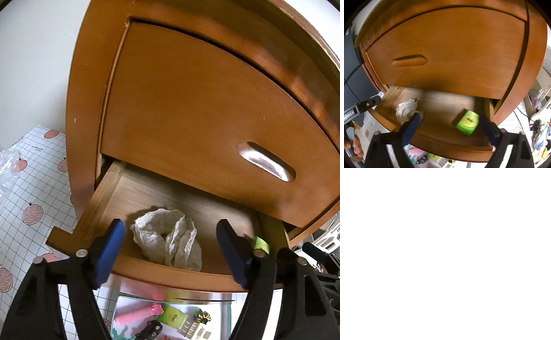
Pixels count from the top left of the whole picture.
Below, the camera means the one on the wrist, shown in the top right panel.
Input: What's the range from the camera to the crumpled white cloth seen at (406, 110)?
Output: About 0.21 metres.
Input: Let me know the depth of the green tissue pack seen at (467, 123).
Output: About 0.19 metres.
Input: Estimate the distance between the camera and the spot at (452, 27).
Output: About 0.07 metres.
